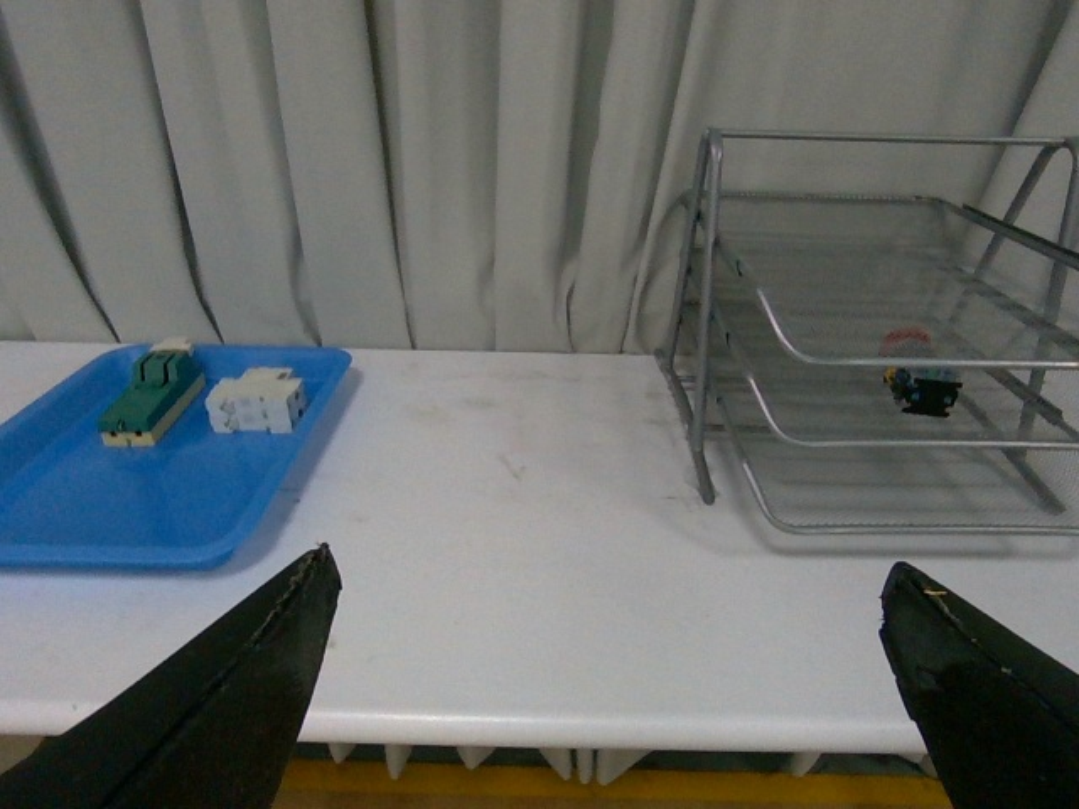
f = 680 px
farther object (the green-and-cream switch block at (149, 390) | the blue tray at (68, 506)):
green-and-cream switch block
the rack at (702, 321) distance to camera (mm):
545
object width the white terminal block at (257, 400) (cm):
8.4
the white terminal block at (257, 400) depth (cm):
58.6
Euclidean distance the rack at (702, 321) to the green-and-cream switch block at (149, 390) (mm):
495
